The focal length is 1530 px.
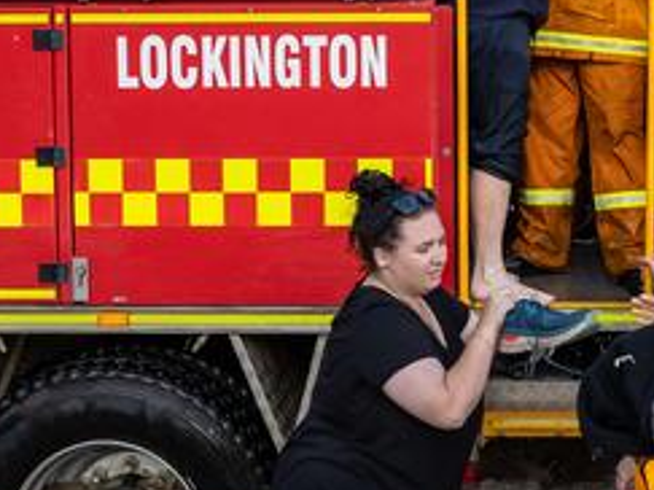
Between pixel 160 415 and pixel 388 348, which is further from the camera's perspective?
pixel 160 415

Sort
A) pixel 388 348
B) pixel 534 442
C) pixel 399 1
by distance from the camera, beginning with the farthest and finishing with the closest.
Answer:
pixel 534 442 → pixel 399 1 → pixel 388 348

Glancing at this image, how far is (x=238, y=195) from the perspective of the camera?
4900mm

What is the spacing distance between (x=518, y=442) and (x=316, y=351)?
4.21 feet

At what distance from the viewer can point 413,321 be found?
4053 mm

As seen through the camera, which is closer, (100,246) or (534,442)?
(100,246)

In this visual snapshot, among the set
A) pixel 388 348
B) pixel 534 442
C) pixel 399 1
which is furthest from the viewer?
pixel 534 442

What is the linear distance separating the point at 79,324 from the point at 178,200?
1.67 ft

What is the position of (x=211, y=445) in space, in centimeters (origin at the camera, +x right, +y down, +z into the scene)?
(-36, 63, 495)

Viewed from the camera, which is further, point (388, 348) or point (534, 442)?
point (534, 442)

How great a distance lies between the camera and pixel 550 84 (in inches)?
211

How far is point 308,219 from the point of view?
4885 mm

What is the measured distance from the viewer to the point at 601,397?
3.66 meters

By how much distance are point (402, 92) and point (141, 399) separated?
127 cm

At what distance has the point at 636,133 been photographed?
17.2 feet

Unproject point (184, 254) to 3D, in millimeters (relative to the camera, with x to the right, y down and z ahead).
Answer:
(-446, 27, 4948)

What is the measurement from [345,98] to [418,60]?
10.1 inches

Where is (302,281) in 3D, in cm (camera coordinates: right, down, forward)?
(-7, 11, 490)

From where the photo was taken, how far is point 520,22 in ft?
16.9

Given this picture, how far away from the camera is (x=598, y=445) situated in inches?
145

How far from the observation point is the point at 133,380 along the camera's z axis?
500cm

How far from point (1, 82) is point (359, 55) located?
1.13 meters

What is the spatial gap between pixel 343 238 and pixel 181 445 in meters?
0.83
